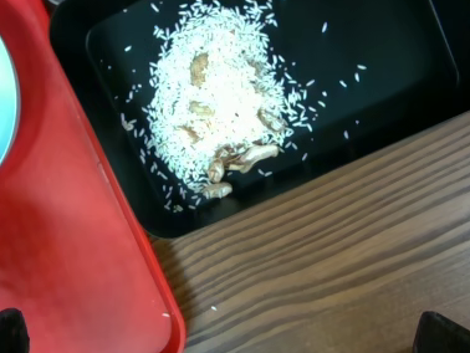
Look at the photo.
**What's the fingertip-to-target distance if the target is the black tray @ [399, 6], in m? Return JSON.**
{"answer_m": 0.284}

